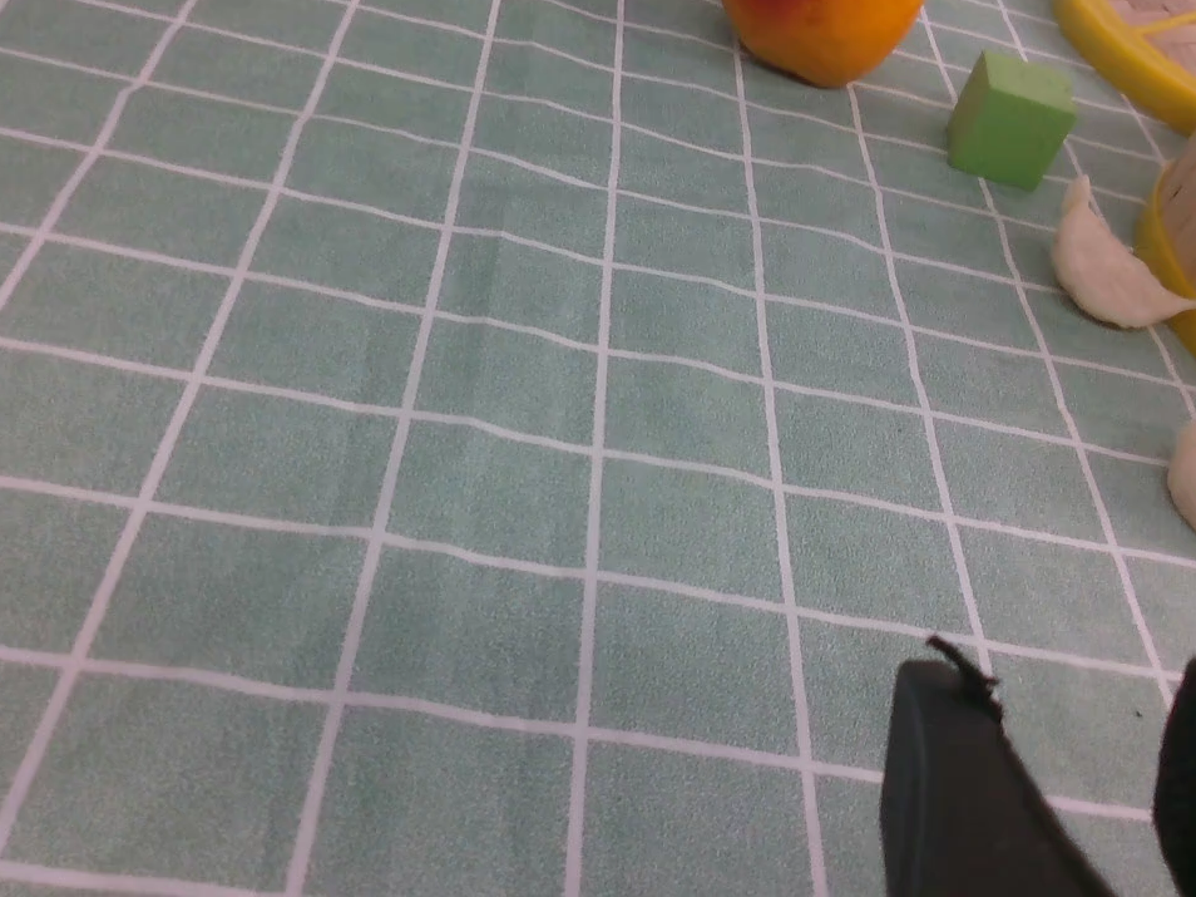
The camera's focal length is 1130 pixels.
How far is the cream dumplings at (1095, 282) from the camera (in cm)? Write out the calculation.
Actual size ≈ 2.6 cm
Opposite edges: (1075, 302), (1132, 249)
Size in pixels = √((1132 - 1075)² + (302 - 249)²) = 78 px
Depth = focal length × actual size / size in pixels = 1130 × 2.6 / 78 = 37.7 cm
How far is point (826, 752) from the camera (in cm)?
23.8
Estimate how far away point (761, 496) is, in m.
0.287
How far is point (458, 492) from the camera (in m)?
0.259
